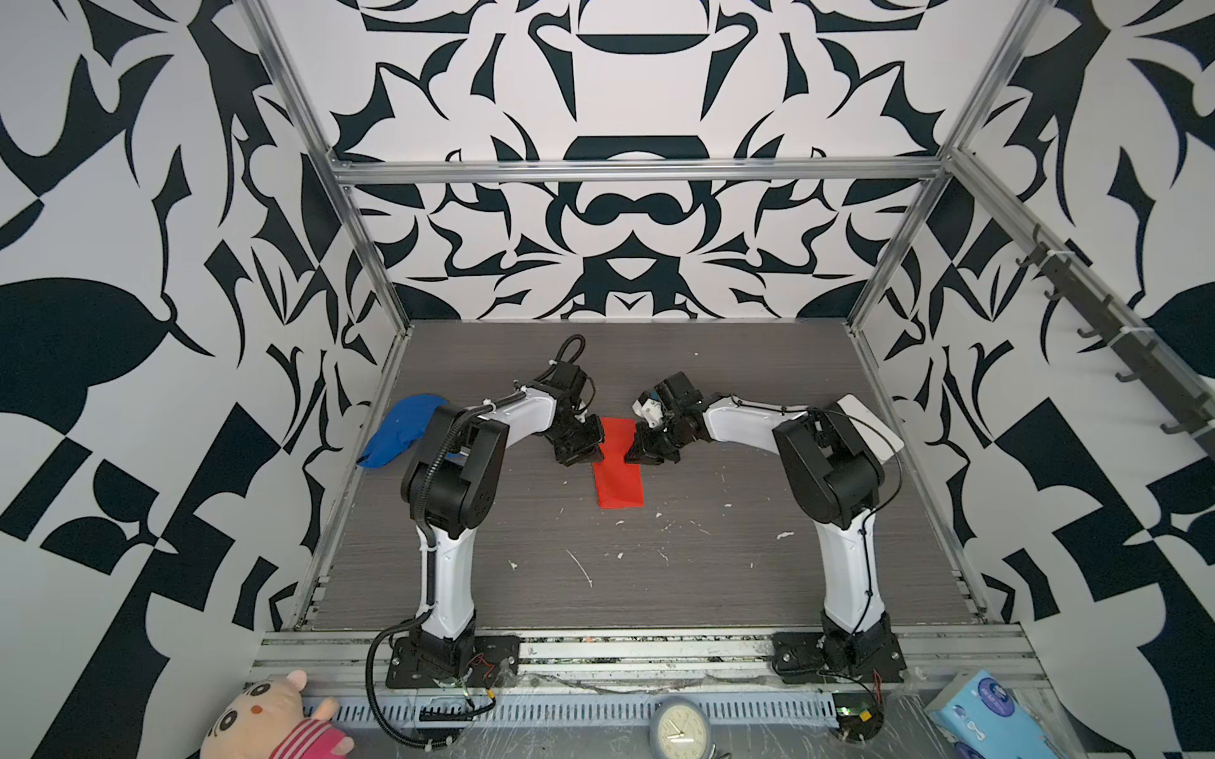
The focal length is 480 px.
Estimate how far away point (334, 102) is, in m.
0.872
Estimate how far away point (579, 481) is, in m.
0.953
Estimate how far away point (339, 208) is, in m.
0.999
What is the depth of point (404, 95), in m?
0.857
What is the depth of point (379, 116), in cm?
89.4
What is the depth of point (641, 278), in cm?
118.7
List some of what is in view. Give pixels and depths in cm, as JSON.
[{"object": "black cable at left base", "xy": [366, 666], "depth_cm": 69.8}, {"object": "pink plush toy", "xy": [272, 717], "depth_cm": 64.3}, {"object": "round analog clock", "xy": [680, 727], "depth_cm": 66.3}, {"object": "white slotted cable duct", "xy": [543, 708], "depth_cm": 71.5}, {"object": "blue tissue pack", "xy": [977, 716], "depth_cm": 66.4}]
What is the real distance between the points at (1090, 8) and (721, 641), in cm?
108.6
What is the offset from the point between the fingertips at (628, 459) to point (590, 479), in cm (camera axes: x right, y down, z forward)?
-7.6, 3.4, -3.3
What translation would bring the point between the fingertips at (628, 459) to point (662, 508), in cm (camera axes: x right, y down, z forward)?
6.3, 8.1, -6.8
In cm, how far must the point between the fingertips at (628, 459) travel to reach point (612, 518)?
13.0
